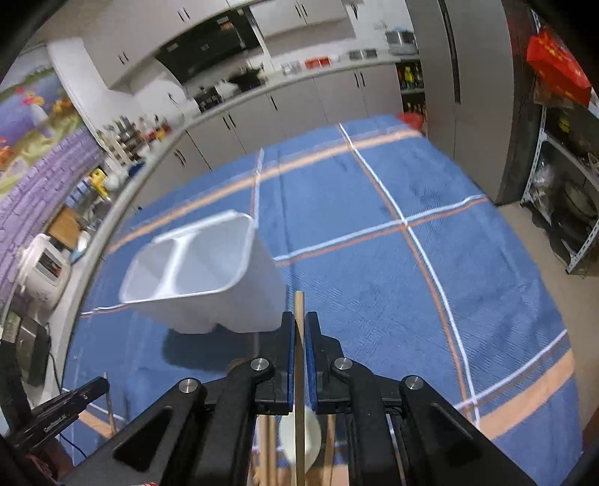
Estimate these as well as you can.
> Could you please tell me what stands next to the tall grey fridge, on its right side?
A metal shelving rack
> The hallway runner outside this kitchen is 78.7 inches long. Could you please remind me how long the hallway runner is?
78.7 inches
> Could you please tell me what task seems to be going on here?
Thin wooden sticks, likely chopsticks, seem to be getting picked up and placed in a white two-compartment holder.
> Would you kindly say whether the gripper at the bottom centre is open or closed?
Closed, around a thin wooden stick
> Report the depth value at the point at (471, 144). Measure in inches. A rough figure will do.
40in
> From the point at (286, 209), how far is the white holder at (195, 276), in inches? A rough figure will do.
7in
